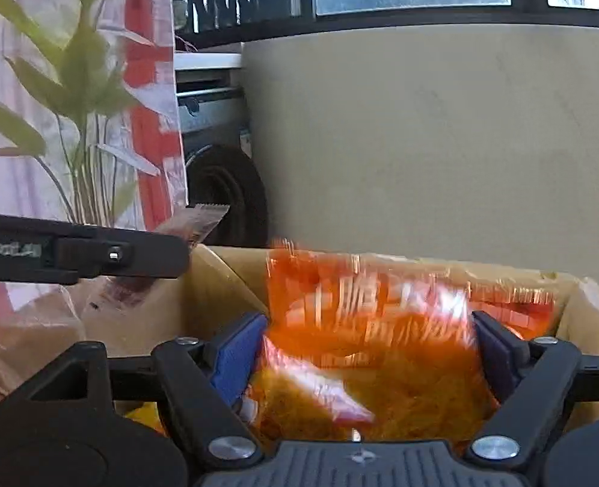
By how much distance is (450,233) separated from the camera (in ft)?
4.262

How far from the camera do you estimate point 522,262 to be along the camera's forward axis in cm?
123.6

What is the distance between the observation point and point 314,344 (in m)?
0.128

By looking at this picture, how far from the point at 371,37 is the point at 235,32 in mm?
550

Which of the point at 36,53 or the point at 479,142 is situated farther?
the point at 479,142

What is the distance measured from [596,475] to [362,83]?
132.8cm

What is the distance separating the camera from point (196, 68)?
1.207 meters

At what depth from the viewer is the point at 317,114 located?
1.350 m

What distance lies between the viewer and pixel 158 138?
0.746m

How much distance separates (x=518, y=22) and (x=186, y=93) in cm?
98.4

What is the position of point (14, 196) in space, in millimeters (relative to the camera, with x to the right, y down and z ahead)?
(-401, -55, 533)

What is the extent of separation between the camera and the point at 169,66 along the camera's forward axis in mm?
735

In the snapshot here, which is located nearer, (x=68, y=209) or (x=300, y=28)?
(x=68, y=209)

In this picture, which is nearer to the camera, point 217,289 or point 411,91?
point 217,289

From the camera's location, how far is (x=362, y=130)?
130.8cm

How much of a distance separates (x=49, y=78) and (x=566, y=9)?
1.342 m

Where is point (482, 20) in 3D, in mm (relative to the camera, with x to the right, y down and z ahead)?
(533, -664, 1142)

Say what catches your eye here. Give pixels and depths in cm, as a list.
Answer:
- open cardboard box (589, 323): 15.8 cm
